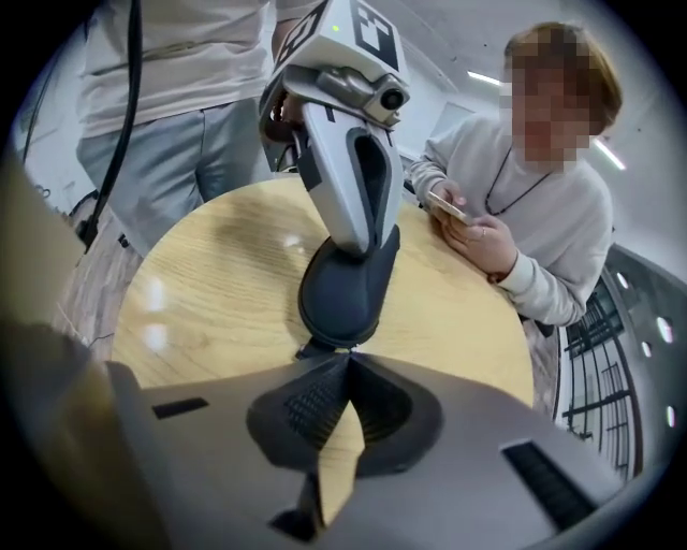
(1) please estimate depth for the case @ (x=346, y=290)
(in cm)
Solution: about 10.8 cm
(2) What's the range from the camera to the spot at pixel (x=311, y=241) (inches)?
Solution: about 8.0 in
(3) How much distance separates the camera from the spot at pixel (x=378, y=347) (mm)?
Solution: about 146 mm
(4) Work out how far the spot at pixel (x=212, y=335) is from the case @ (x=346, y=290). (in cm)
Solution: about 12.2 cm
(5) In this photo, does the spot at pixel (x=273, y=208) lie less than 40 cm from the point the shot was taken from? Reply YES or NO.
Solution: YES
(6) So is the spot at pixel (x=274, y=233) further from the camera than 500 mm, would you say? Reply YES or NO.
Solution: NO
